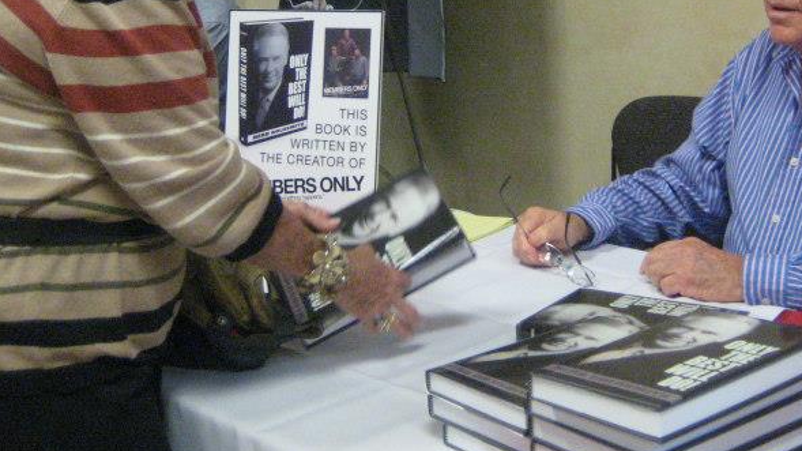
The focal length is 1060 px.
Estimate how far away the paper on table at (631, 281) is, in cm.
181.2
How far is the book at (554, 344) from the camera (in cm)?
118.1
